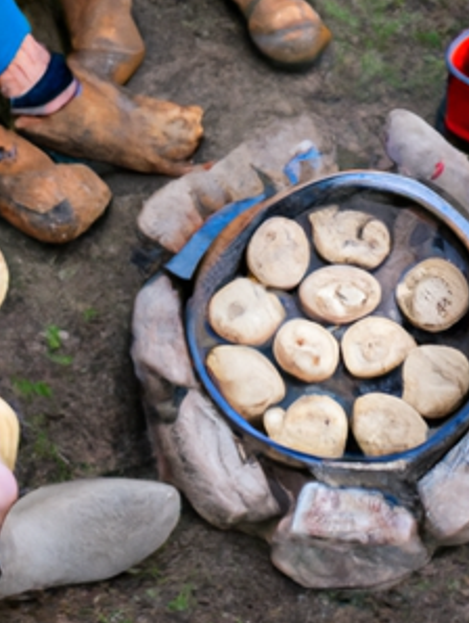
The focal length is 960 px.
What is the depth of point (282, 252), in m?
2.223
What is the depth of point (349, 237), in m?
2.295
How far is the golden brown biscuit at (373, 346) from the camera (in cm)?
218.8
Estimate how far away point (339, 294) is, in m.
2.229
